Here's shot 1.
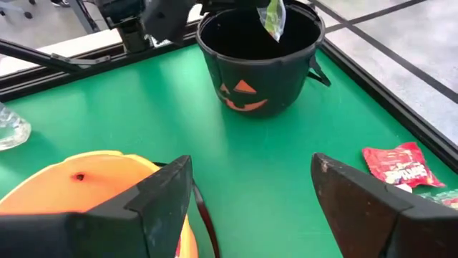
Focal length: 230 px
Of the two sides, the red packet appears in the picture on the right.
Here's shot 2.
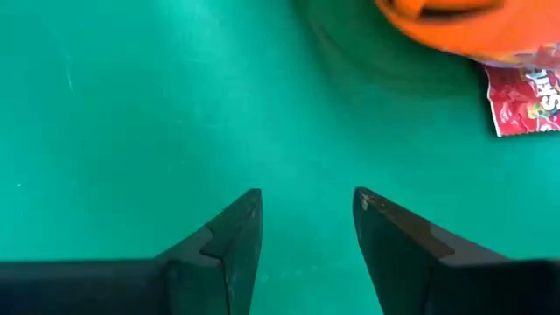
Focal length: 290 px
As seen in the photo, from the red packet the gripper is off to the left.
